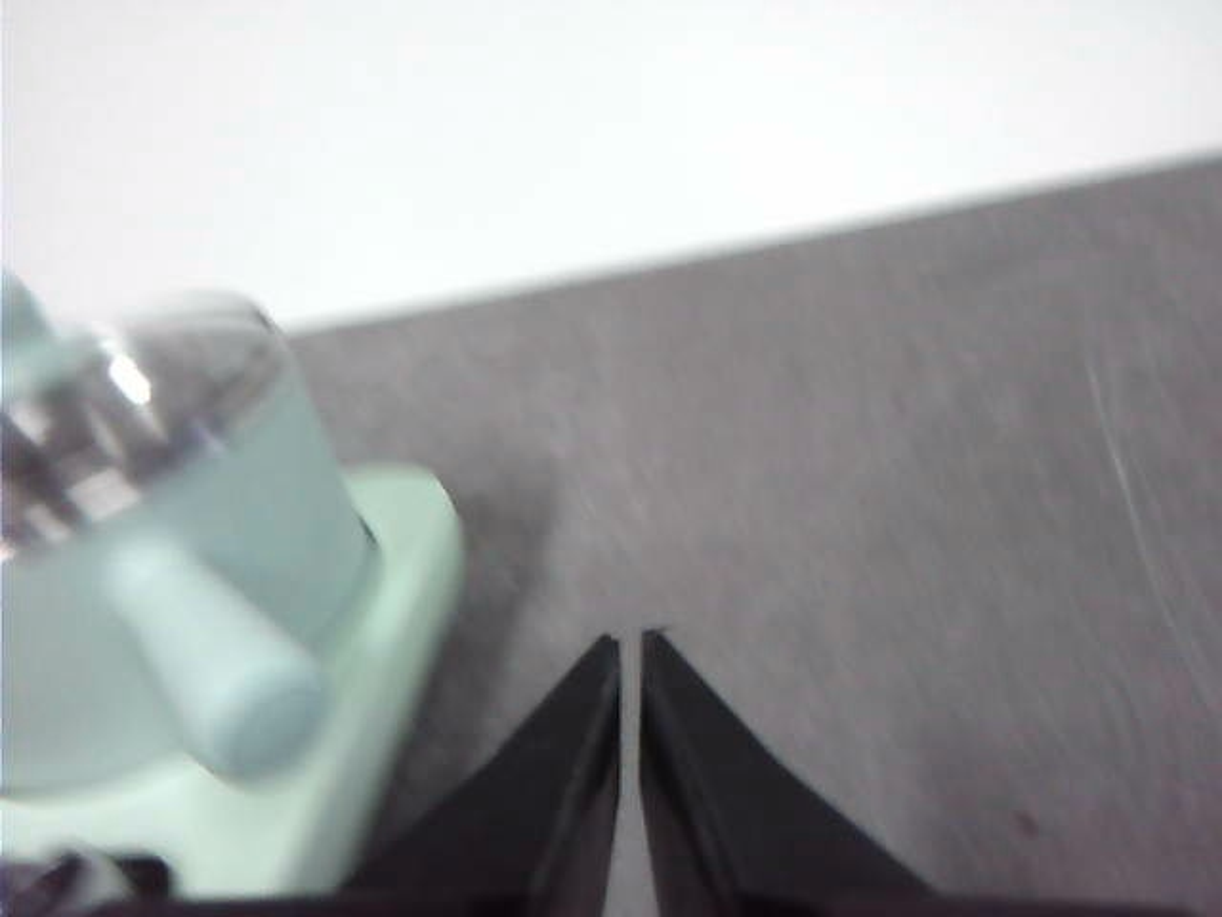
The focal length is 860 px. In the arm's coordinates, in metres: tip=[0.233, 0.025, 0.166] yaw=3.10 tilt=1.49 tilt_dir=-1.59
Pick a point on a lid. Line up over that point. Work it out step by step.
Lid: at (111, 405)
Going straight down, the gripper lands: below the picture
Error right in the picture ≈ -0.172 m
Error up in the picture ≈ 0.166 m
Picture right, in the arm's axes = (cos(yaw), sin(yaw)) = (cos(3.10), sin(3.10)) = (-0.999, 0.042)
Picture up, in the arm's axes = (-sin(yaw), cos(yaw)) = (-0.042, -0.999)
Move = error right × picture right + error up × picture up = -0.172 × (-0.999, 0.042) + 0.166 × (-0.042, -0.999) = (0.165, -0.173) m
New position = tip + move = (0.233, 0.025) + (0.165, -0.173) = (0.398, -0.148) m
Distance to move = √(0.165² + (-0.173)²) = 0.239 m
Already lined up (within 0.02 m)? 0.239 ≥ 0.02, so no
